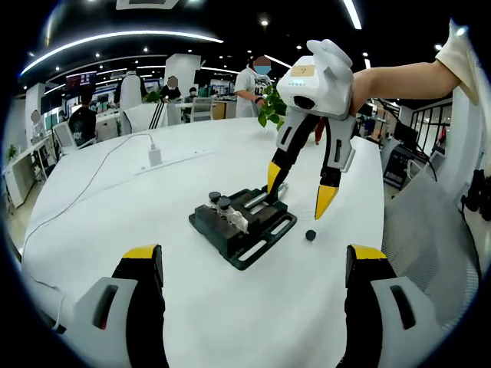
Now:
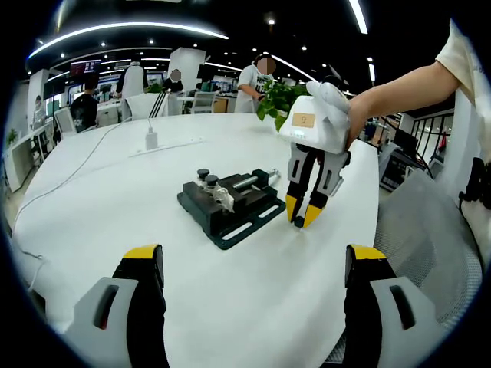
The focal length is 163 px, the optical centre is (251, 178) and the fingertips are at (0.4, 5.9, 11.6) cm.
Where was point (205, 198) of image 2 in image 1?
[221, 223]
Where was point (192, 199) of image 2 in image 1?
[207, 224]
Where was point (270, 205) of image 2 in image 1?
[281, 220]
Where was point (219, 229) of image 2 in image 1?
[235, 250]
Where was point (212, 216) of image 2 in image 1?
[229, 241]
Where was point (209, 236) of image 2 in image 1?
[226, 258]
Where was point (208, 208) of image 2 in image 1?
[224, 234]
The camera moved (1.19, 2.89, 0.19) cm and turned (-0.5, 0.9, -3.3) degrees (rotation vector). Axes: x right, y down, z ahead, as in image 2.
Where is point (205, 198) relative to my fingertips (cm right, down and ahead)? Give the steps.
Same point in image 1: (221, 223)
Lens distortion: small
With the camera's turn undone = (221, 223) rotated by (0.5, -0.9, 3.3) degrees = (216, 220)
Disparity in y = 220 - 198 = 22 px
Pixels from centre = 220 - 178 = 42 px
Depth = (focal length * move down - pixels from centre * move ahead) / disparity = (163 * 2.89 - 42 * 0.19) / 22 = (471.07 - 7.98) / 22 = 463.09 / 22 = 21.0 cm
Right of the camera ≈ -6.1 cm
Down from the camera ≈ 2.6 cm
Offset = (right, down, depth) - fingertips = (-6.1, 2.6, 21.0) - (0.4, 5.9, 11.6) = (-6.5, -3.3, 9.4) cm
If I closed now, would that point be between the fingertips? no
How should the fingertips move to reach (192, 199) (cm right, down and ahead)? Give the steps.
Same point in image 1: (207, 224)
Lens distortion: small
With the camera's turn undone = (207, 224) rotated by (0.5, -0.9, 3.3) degrees = (202, 220)
Disparity in y = 220 - 199 = 21 px
Pixels from centre = 220 - 178 = 42 px
Depth = (focal length * move down - pixels from centre * move ahead) / disparity = (163 * 2.89 - 42 * 0.19) / 21 = (471.07 - 7.98) / 21 = 463.09 / 21 = 22.1 cm
Right of the camera ≈ -8.4 cm
Down from the camera ≈ 3.0 cm
Offset = (right, down, depth) - fingertips = (-8.4, 3.0, 22.1) - (0.4, 5.9, 11.6) = (-8.8, -2.9, 10.5) cm
If I closed now, would that point be between the fingertips? no
